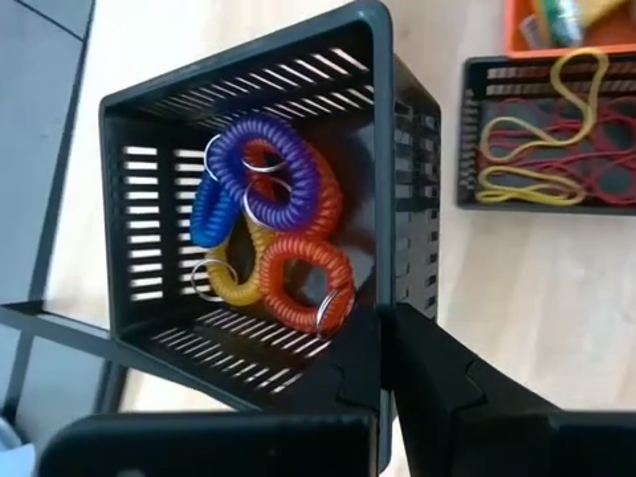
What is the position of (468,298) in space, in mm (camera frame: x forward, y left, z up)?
(353, -126, -51)

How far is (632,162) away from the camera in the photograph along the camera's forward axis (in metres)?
0.312

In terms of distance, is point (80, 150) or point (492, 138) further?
point (492, 138)

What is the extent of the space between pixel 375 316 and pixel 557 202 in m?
0.275

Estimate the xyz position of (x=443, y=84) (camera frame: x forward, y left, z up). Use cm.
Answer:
(36.6, -10.9, 13.3)

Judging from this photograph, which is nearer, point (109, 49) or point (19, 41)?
point (109, 49)

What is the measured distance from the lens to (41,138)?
1897 millimetres

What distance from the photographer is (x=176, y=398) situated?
44.3 centimetres

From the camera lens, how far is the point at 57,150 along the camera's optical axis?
6.109 ft

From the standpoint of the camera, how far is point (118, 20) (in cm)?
29.6

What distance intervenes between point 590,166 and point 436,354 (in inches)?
12.65

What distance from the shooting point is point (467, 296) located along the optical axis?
353 mm

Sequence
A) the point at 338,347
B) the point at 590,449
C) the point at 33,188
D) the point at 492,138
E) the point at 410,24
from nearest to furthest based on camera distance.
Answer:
1. the point at 590,449
2. the point at 338,347
3. the point at 492,138
4. the point at 410,24
5. the point at 33,188

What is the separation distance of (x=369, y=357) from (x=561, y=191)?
0.316 meters

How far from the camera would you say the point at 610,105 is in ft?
1.046

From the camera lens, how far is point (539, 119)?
13.21 inches

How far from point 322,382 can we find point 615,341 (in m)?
0.343

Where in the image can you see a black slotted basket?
[153, 199]
